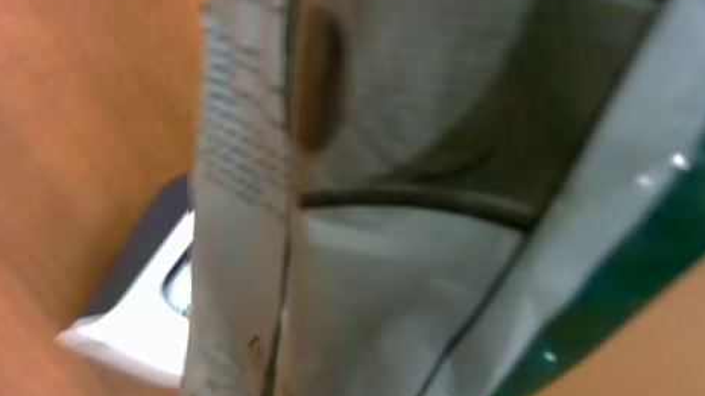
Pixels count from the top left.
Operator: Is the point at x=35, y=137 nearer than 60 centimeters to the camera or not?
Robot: yep
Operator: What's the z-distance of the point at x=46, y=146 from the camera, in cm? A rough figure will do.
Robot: Close to 27 centimeters.
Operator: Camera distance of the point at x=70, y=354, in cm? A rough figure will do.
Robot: Roughly 28 centimeters.
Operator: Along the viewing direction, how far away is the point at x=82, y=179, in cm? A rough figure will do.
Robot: 29 centimeters or so.
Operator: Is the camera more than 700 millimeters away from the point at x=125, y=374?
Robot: nope
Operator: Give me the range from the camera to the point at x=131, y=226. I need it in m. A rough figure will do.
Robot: 0.31 meters or so.
